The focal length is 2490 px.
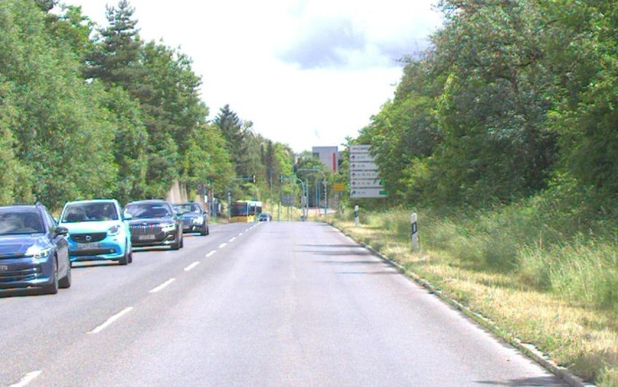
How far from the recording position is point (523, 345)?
25.2m

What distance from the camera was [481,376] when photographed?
20868 millimetres

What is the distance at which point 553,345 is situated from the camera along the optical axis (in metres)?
23.6

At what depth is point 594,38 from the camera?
53.8 meters

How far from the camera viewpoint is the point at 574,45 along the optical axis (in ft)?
178
